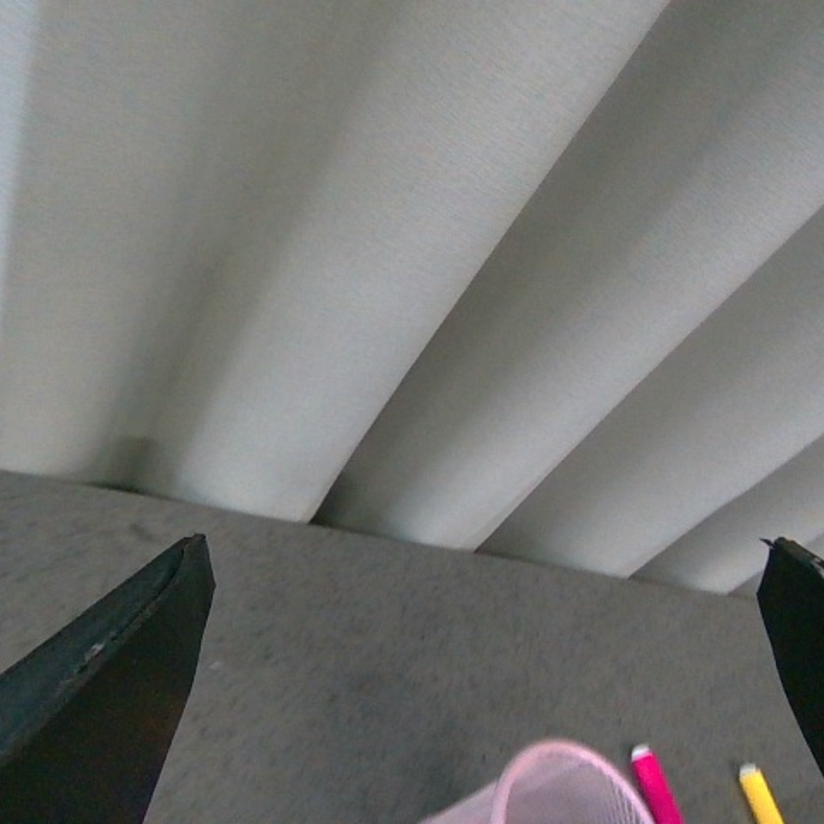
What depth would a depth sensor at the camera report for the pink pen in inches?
About 17.3 in
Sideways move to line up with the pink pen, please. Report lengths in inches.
5.5 in right
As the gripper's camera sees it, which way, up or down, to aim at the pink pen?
Down
